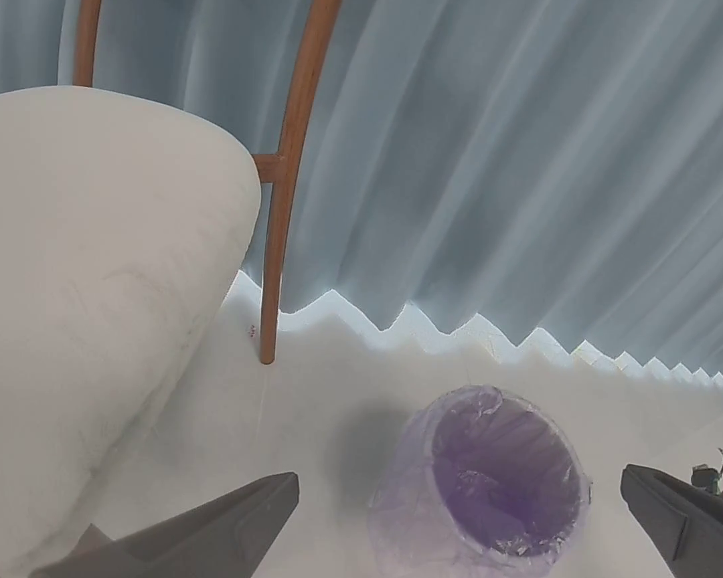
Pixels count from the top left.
Input: How far from the camera would you say point 397,535 is? Tell me briefly.
Output: Estimated at 33.0 cm.
Input: Measure point 259,516 to point 397,535, straight line. Tell me briefly.
Output: They're about 33.5 cm apart.
Input: As seen in the photo, which lies farther from the camera: point 527,194 or point 688,271? Tell me briefly.
Output: Point 688,271 is farther.
Input: how far away is point 387,172 from the camera in this shot
Tell me briefly.
Output: Approximately 60.2 cm.
Input: camera to point 259,516 distance pls
Tell me briefly.
Output: Estimated at 7.8 cm.
Input: I'm trying to figure out if point 713,212 or point 276,176 is closer to the camera. Which? Tell me briefly.
Output: point 276,176
Input: Report the point-to-point distance between point 387,172 and point 276,176. Tell me briefly.
Output: Looks like 26.4 cm.
